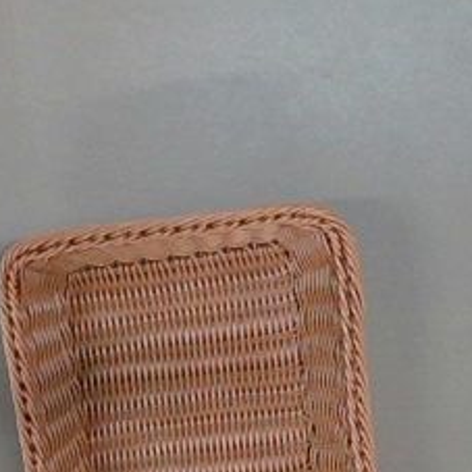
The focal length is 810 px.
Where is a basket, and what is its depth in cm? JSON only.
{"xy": [188, 352], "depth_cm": 60.4}
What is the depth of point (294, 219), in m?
0.538
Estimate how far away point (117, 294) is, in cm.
60.0
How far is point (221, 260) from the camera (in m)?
0.595
